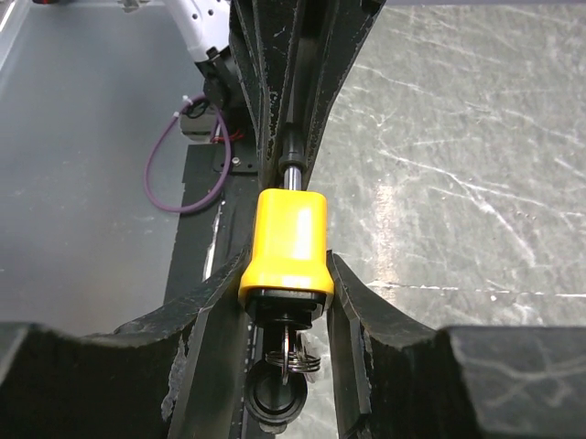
Please tell me the depth of the black round cap near (275, 402) as seen from the camera. (in cm) Reply in plain English.
Looks like 11.4 cm.

Work out how far pixel (426, 38) is from the camera's viewpoint. (in cm) Reply in plain English.
The depth is 60.3 cm.

Tell me the distance from the viewpoint to the key near (293, 352). (in cm) Reply in plain English.
11.1 cm.

Out of pixel (461, 253) and pixel (296, 425), which is closer in? Reply in plain English.
Pixel (296, 425) is the nearer one.

Using depth, how far is the key near (293, 352) from pixel (461, 253) in cm? Reply in plain English.
Somewhere around 40.9 cm.

What's the depth to pixel (447, 214) in cm? Reply in plain English.
Around 48.3 cm.

Please tell me the depth of pixel (90, 173) as seen from the camera. (in cm) Reply in plain English.
The depth is 53.9 cm.

